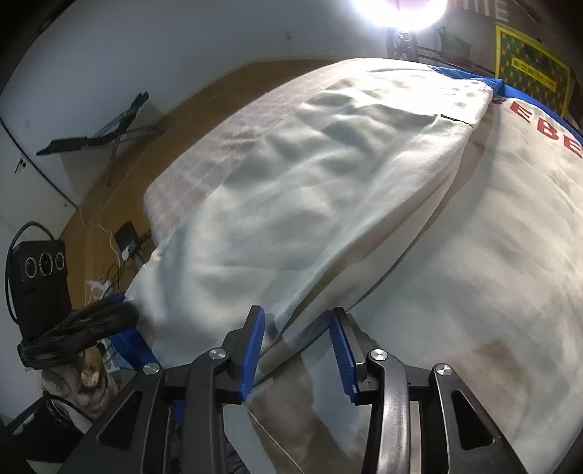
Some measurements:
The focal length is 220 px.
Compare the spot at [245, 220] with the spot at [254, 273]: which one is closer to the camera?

The spot at [254, 273], by the look of it.

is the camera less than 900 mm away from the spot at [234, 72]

no

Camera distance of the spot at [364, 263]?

Maybe 123 mm.

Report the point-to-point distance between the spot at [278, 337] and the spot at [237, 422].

About 66 mm.

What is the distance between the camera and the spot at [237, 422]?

I'd say 110 mm.

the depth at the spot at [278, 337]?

Estimated at 117 mm.

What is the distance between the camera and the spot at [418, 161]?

About 128 mm from the camera.

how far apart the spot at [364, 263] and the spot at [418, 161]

The distance is about 83 mm.

